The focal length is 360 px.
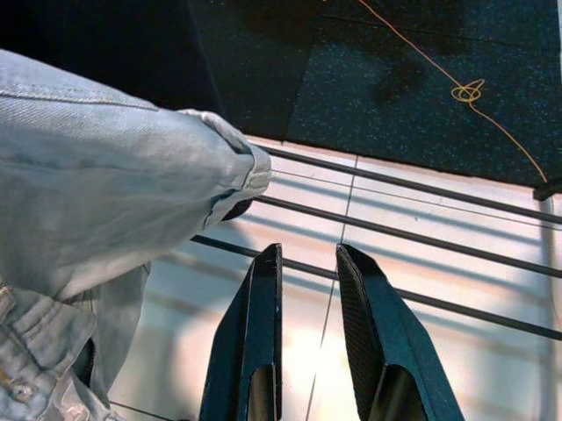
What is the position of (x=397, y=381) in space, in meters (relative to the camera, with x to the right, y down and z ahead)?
(0.022, 0.033, 0.068)

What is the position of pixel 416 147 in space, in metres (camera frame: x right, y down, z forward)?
(0.330, -0.143, 0.860)

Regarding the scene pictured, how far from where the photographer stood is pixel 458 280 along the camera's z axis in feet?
2.380

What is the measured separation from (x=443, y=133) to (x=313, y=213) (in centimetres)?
38.9

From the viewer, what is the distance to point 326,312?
70.4 centimetres

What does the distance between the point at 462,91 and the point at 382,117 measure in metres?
0.230

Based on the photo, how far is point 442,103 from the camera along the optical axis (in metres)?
0.916

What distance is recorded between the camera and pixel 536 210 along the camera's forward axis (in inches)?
31.27

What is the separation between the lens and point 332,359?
0.671 meters

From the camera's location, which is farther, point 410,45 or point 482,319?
point 410,45

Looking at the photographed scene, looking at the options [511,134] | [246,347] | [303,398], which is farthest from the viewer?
[511,134]

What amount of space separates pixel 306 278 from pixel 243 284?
2.168 ft

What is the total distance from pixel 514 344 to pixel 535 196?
0.345m

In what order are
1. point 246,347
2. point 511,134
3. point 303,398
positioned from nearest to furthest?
1. point 246,347
2. point 303,398
3. point 511,134

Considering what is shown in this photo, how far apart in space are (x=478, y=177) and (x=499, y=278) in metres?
0.237

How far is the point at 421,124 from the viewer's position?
889mm

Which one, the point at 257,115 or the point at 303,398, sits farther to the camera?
the point at 257,115

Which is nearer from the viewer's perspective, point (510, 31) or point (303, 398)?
point (303, 398)

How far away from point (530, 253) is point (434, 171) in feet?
0.854

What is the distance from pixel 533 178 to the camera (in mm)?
820

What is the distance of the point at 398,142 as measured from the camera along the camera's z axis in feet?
2.847

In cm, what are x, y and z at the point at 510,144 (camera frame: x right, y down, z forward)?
(55.7, -15.2, 85.9)

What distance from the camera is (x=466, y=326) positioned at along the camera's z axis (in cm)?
68.4
